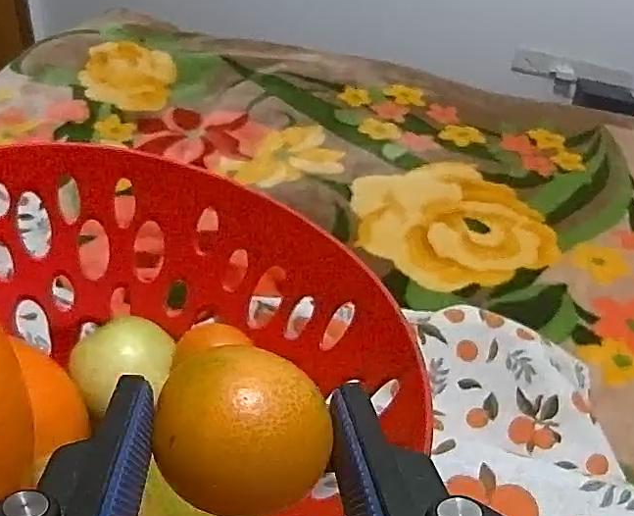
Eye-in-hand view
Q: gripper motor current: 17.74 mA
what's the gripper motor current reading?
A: The gripper motor current reads 17.74 mA.
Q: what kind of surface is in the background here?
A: A flower-patterned blanket or cover
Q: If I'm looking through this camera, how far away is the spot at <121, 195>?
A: 10.7 inches
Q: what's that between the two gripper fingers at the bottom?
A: It's an orange.
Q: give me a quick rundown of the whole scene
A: A gripper with black and blue fingers is around an orange at a red plastic basket with oval holes. More orange fruit and a pale green round fruit are in the basket. Behind it are a floral cover, a white cloth printed with oranges, and a plain pale wall.
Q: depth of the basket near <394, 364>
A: 7.2 inches
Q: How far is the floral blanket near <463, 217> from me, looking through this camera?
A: 33.9 inches
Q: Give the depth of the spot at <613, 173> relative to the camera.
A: 38.5 inches
